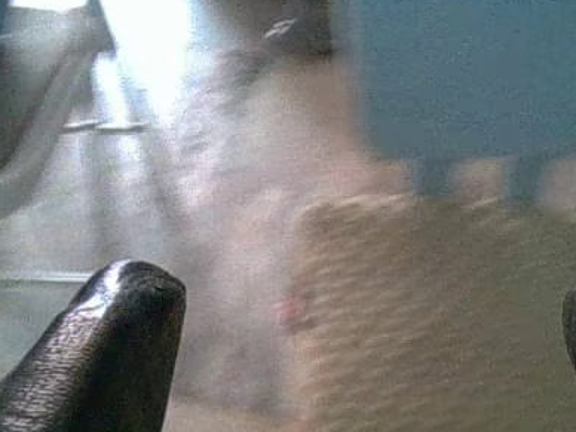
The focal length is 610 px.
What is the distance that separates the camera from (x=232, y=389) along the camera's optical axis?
0.876 metres

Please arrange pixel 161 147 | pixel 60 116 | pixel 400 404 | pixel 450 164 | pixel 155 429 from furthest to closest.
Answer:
pixel 161 147
pixel 60 116
pixel 450 164
pixel 400 404
pixel 155 429

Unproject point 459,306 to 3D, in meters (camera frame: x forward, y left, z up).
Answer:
(0.469, -0.137, -0.072)

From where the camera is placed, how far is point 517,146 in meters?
0.535

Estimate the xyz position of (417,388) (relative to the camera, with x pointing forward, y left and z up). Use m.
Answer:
(0.428, -0.095, -0.126)

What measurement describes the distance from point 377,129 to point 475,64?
0.309ft

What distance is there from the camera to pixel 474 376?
0.433 meters

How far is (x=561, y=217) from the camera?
53.8 centimetres

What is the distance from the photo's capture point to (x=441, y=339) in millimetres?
450

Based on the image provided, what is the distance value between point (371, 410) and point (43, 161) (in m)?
0.440

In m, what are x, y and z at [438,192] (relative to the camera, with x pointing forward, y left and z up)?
(0.550, -0.139, 0.021)

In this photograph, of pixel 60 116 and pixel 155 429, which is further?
pixel 60 116

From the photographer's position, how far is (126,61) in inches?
34.16

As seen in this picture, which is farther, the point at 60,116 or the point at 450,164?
the point at 60,116

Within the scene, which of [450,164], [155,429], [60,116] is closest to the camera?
[155,429]

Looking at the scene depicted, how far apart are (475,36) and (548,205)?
177mm

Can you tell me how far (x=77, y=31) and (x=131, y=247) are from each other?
0.408 meters

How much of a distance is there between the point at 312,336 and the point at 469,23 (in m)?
0.272

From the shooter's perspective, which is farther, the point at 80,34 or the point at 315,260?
the point at 80,34

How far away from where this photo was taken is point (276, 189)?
112.9 cm

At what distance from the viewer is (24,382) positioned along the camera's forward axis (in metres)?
0.067

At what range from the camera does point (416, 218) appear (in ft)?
1.731
